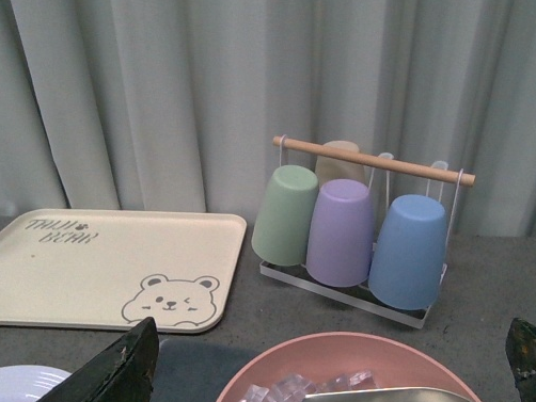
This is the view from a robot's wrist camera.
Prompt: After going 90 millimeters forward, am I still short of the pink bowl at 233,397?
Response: yep

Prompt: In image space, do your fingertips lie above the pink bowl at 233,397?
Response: Yep.

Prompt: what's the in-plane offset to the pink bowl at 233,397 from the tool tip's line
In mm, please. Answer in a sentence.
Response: Getting the TCP in line with the pink bowl at 233,397 takes 50 millimeters left and 193 millimeters down.

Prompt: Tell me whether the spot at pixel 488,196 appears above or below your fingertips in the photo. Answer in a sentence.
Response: The spot at pixel 488,196 appears above the fingertips in the photo.

